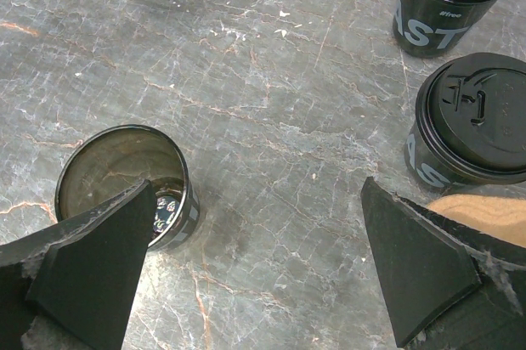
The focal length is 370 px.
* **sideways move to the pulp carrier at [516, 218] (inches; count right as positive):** 6.3
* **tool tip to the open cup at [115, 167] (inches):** 6.3
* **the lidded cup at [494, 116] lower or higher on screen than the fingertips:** higher
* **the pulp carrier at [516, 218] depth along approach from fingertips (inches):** 1.1
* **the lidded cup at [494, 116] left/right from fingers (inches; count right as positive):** 5.7
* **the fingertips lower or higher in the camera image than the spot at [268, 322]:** higher
